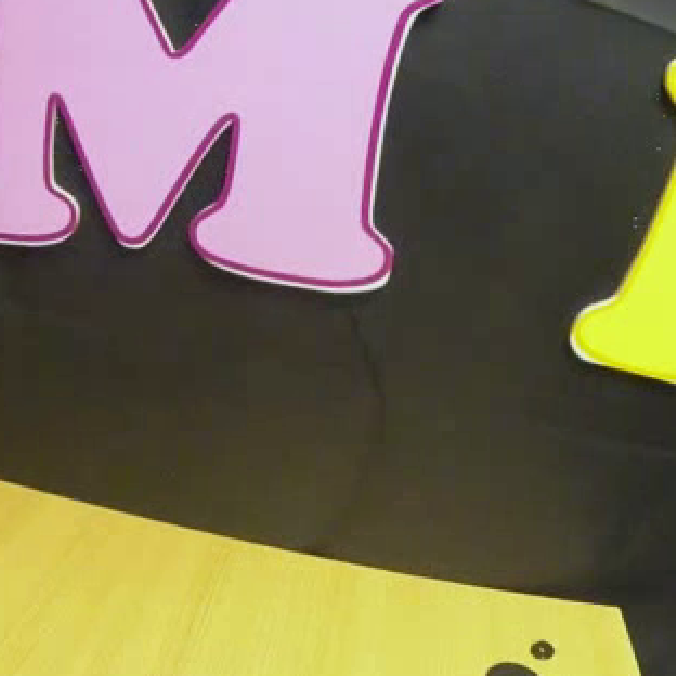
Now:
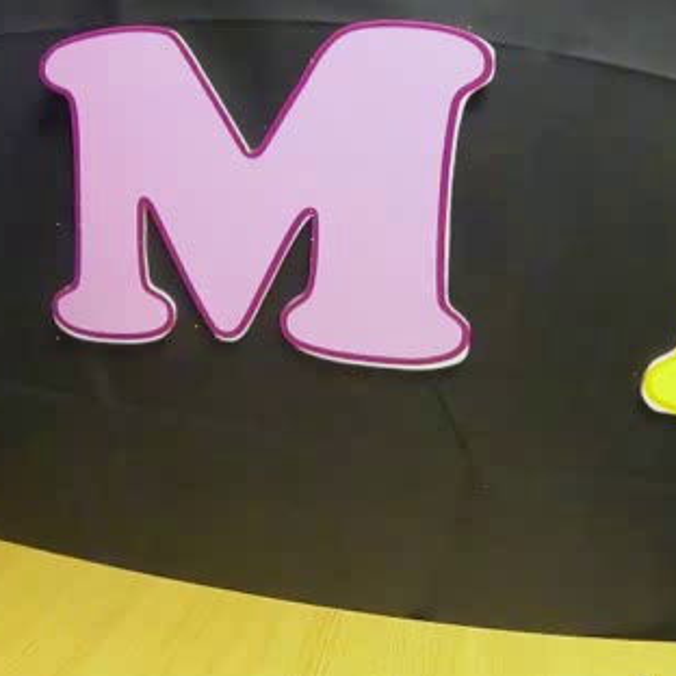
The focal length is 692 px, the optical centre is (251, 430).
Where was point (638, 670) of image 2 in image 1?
[541, 629]
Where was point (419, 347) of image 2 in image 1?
[337, 268]
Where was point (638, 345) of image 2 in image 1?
[571, 290]
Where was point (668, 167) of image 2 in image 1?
[628, 110]
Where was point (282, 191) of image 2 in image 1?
[204, 94]
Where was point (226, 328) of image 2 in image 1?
[131, 234]
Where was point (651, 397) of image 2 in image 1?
[579, 345]
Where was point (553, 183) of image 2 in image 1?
[500, 110]
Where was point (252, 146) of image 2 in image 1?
[177, 45]
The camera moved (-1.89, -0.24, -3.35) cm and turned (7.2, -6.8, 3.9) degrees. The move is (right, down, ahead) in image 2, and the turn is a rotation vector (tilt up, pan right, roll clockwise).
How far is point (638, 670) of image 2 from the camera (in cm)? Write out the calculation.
In image 1: (541, 629)
Lens distortion: too large to triangulate
Depth ≈ 60.7 cm
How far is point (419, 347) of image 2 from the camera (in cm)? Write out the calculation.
In image 1: (337, 268)
Lens distortion: too large to triangulate
Depth ≈ 53.1 cm
